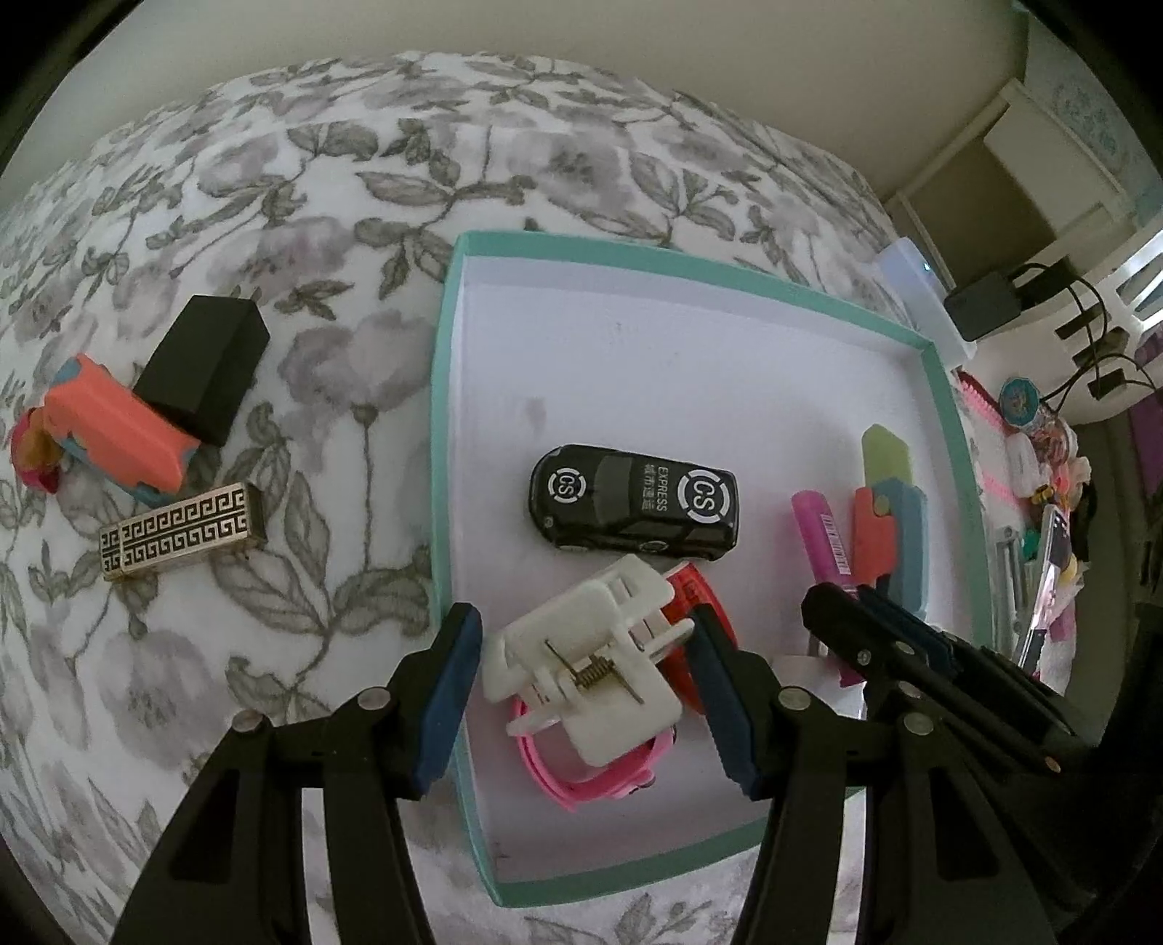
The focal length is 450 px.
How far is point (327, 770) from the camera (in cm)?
5.5
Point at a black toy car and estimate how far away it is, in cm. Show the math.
Pixel: (636, 501)
Edge pixels: (527, 491), (738, 514)
Size in pixels = √((738 - 527)² + (514 - 491)²) = 212 px
Real size ≈ 6.9 cm
Distance = focal length × real size / size in pixels = 450 × 6.9 / 212 = 14.6 cm
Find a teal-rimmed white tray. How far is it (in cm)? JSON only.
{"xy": [443, 406], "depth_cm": 12.8}
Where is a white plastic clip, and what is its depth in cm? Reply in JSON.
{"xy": [589, 668], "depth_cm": 10.0}
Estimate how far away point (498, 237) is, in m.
0.145
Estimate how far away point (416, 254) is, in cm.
16.7
